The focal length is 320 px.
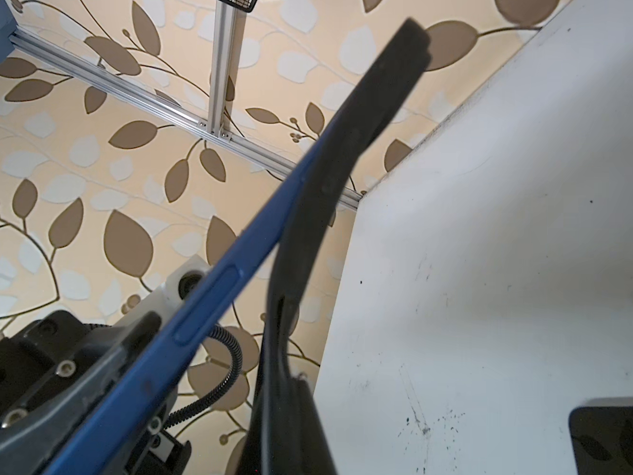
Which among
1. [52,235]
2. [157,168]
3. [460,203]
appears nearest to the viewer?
[460,203]

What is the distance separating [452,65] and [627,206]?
354mm

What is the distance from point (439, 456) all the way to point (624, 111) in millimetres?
322

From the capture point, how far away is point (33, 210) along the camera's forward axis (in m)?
0.627

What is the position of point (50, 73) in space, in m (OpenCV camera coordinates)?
(-0.668, -0.387, 0.721)

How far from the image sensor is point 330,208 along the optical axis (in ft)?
0.305

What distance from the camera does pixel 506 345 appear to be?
30.5 centimetres

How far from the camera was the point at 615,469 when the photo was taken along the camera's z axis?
7.98 inches

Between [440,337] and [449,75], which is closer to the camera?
[440,337]

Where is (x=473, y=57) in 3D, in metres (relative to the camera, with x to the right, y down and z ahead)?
(0.237, -0.258, 0.500)

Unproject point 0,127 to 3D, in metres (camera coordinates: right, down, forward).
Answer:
(-0.718, -0.234, 0.647)

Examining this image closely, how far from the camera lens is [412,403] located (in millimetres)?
388

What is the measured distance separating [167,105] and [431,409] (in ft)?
2.672

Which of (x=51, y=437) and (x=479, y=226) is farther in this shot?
(x=479, y=226)

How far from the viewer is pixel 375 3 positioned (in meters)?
0.466

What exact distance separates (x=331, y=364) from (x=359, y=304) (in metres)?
0.121

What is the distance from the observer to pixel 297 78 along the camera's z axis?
613mm

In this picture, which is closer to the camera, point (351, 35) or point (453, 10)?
point (453, 10)

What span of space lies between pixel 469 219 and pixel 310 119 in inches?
16.30

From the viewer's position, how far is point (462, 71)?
524 millimetres

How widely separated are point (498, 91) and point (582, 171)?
206mm

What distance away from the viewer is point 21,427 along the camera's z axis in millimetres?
90

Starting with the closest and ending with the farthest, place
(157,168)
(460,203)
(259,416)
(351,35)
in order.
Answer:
(259,416)
(460,203)
(351,35)
(157,168)
